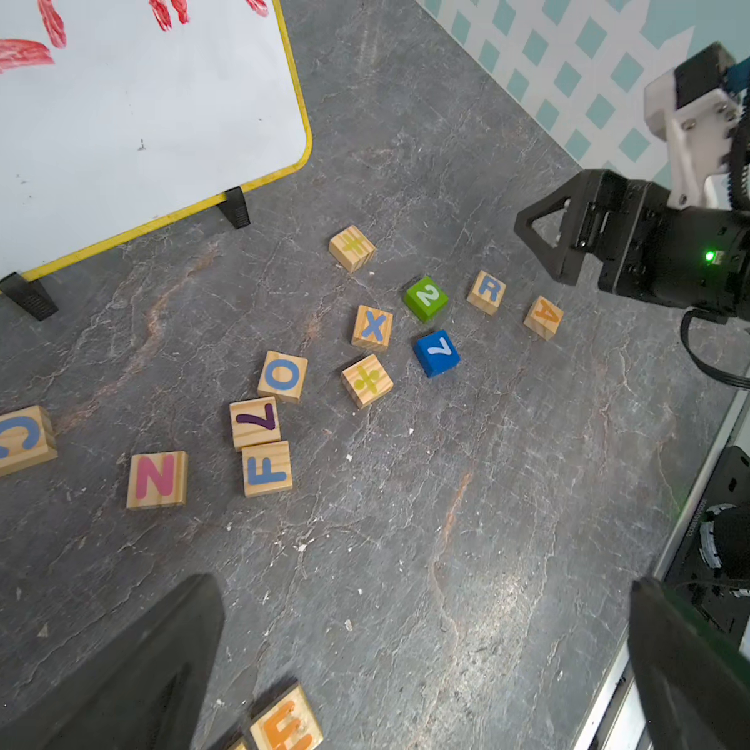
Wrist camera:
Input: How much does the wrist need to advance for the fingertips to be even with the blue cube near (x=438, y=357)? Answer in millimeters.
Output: around 257 millimeters
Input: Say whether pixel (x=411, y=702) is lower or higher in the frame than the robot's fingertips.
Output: lower
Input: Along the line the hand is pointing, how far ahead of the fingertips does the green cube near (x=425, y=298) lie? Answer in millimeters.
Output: around 297 millimeters
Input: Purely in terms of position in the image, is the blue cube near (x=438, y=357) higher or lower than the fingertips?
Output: higher
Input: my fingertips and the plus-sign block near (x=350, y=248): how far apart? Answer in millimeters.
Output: around 319 millimeters
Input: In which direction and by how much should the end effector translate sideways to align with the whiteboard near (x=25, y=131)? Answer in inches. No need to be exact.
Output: left: 9 inches
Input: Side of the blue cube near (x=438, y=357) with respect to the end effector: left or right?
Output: right
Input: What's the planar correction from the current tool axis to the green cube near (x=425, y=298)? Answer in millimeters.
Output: right: 5 millimeters; down: 33 millimeters
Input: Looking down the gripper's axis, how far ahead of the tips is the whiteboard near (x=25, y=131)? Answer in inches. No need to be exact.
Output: around 9 inches
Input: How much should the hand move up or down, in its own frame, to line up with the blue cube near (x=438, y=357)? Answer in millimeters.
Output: down: 68 millimeters
